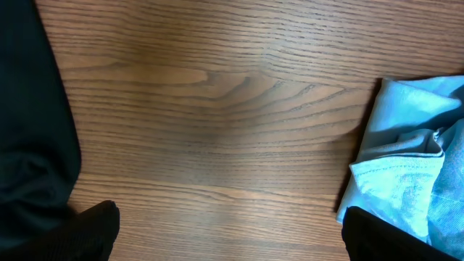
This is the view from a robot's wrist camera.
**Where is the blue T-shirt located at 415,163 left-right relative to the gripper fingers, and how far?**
My estimate is 153 mm to the right.

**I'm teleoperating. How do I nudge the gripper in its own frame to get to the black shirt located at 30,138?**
Shift 196 mm to the left, 33 mm down and 128 mm forward.

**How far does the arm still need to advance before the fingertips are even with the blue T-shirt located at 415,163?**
About 92 mm along the axis.

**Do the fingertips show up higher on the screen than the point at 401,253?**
Yes.

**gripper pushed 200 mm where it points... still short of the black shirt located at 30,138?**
no

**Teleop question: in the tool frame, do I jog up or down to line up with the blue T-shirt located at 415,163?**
Shift down.

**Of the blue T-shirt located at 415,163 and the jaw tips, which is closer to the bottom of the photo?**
The jaw tips are nearer the bottom of the photo than the blue T-shirt located at 415,163.

